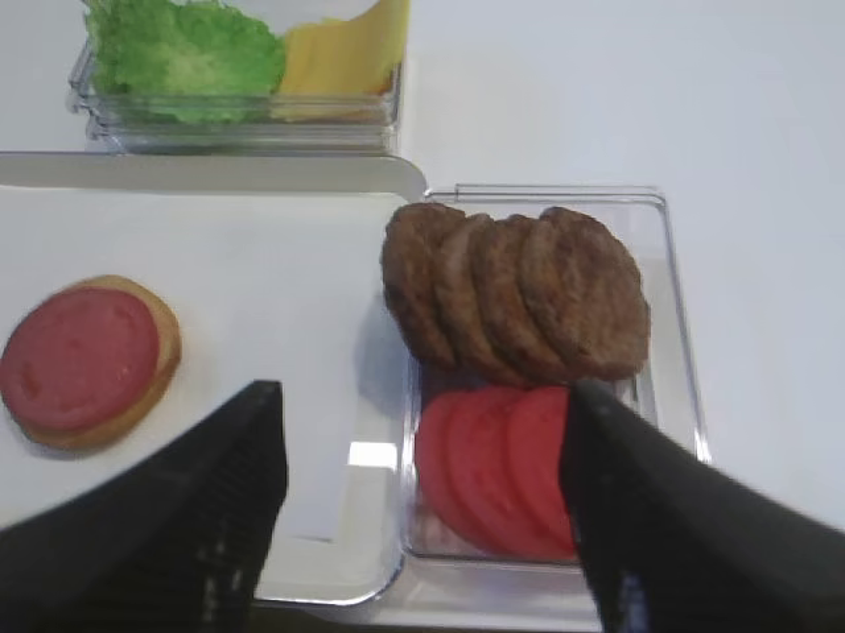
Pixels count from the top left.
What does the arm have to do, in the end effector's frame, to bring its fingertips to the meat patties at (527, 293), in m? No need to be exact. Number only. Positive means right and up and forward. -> +0.05, -0.05, +0.19
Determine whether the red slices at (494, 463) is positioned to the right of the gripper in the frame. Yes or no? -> Yes
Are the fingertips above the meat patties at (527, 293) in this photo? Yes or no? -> No
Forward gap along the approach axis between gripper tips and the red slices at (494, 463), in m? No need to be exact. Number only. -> 0.14
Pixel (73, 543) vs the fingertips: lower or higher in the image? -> Lower
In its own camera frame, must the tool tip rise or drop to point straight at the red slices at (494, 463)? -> down
